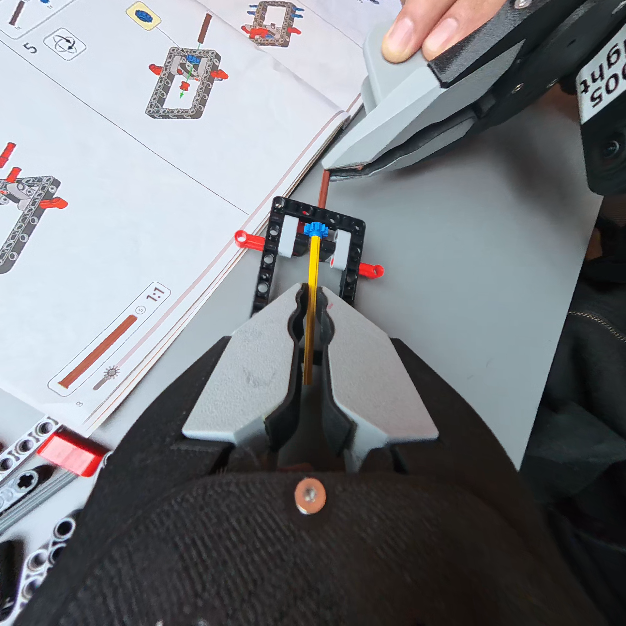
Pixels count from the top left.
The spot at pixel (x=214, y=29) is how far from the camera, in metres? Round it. Maybe 0.19 metres.
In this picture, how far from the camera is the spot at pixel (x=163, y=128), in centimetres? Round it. Around 16 centimetres.
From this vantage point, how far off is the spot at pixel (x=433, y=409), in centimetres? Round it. 7 centimetres, roughly.
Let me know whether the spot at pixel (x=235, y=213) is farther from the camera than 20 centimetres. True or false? False
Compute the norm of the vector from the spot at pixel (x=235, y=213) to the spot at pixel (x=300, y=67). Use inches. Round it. I'd say 6 inches.
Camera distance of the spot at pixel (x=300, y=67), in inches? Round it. 8 inches.
